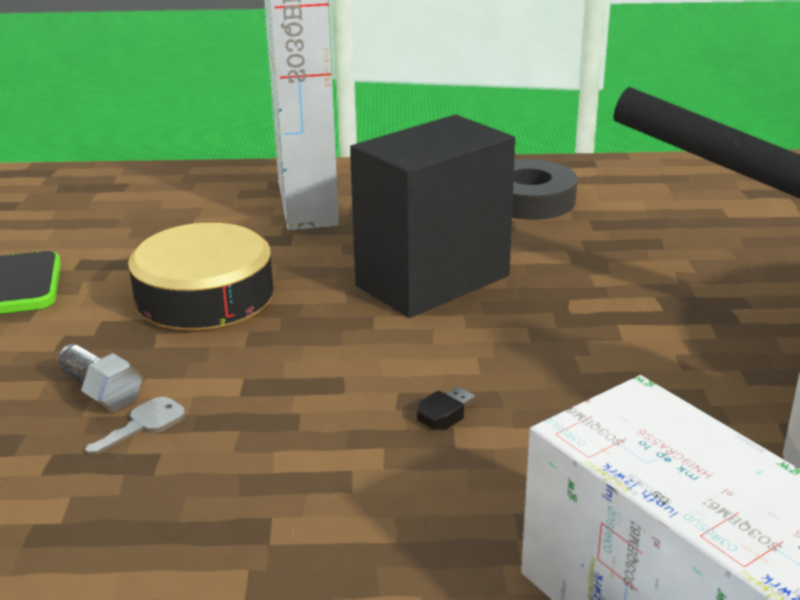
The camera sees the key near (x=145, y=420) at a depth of 20.7 inches.
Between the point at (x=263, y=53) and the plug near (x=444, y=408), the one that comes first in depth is the plug near (x=444, y=408).
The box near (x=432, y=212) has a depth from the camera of 23.4 inches.
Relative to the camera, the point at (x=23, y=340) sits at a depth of 23.7 inches.
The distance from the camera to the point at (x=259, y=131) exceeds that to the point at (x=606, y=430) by 114.3 inches.
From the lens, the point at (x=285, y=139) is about 27.3 inches away.
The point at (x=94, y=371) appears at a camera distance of 20.8 inches.
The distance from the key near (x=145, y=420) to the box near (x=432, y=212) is 7.8 inches.
